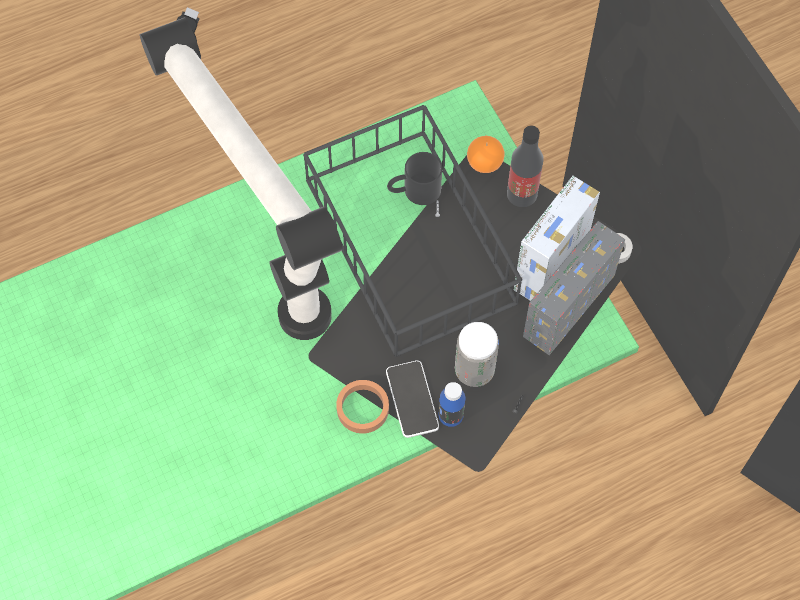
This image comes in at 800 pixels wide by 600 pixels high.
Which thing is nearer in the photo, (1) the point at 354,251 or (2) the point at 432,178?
(1) the point at 354,251

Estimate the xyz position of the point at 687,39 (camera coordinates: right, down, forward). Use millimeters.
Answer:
(525, -476, 2805)

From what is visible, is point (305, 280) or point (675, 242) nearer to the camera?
point (305, 280)

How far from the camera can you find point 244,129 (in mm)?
2529

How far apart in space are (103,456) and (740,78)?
1317 mm

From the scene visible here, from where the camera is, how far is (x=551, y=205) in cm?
276.5

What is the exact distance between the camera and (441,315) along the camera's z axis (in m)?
2.782

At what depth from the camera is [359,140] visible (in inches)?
120.41

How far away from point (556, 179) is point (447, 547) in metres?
0.978

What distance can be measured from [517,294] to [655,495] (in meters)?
0.836

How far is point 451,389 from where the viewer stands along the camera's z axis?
2702 millimetres

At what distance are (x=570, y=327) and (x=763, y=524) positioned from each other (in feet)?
2.886

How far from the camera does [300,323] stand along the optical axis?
285.2 cm

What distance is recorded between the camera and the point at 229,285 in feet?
9.593

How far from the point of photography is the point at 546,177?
3814mm

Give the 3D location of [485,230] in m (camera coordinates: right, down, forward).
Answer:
(0.161, -0.131, 2.898)
